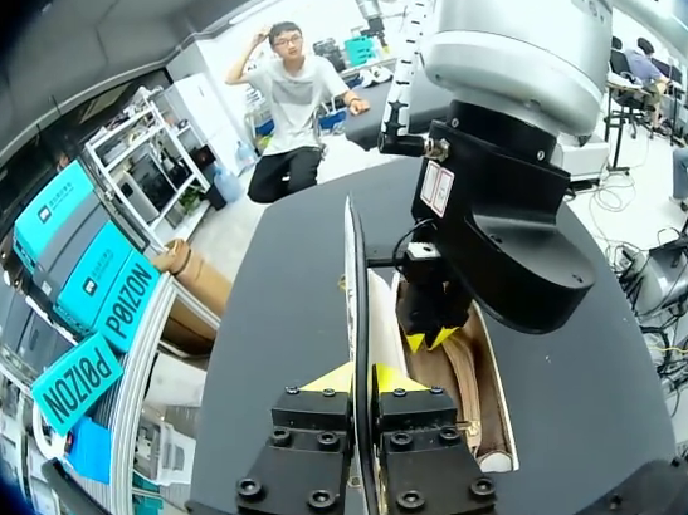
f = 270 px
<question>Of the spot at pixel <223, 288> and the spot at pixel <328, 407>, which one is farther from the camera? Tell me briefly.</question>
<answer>Looks like the spot at pixel <223, 288>.</answer>
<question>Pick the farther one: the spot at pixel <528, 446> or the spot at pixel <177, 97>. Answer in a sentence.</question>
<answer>It's the spot at pixel <177, 97>.</answer>
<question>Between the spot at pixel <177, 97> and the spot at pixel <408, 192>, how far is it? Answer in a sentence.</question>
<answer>They're about 412.2cm apart.</answer>
